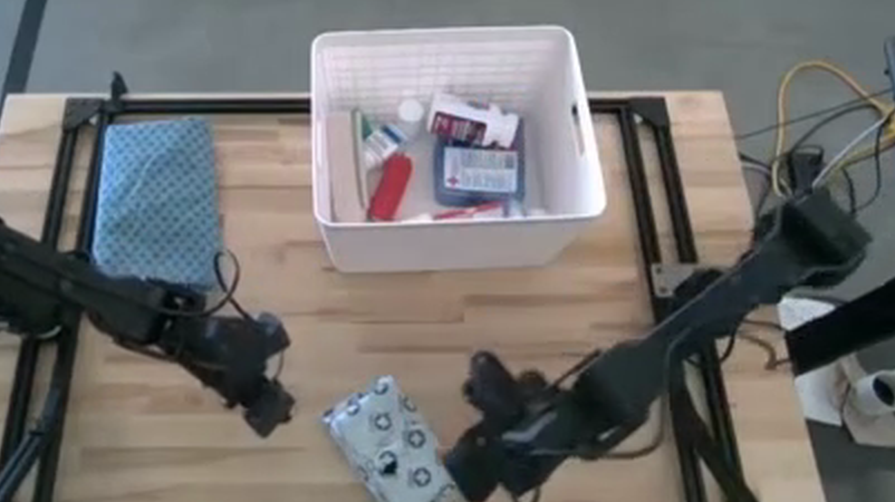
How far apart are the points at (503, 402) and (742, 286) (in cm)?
27.2
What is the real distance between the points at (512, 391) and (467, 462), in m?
0.10
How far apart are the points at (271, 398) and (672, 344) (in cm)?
41.7
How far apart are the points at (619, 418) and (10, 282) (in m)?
0.70
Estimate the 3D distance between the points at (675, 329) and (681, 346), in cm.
1.7
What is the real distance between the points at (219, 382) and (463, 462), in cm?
28.5
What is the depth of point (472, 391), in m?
0.77
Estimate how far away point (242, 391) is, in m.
0.83
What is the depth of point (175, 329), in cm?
75.6
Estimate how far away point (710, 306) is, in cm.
65.3
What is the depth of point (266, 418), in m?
0.78
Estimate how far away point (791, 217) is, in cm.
68.0
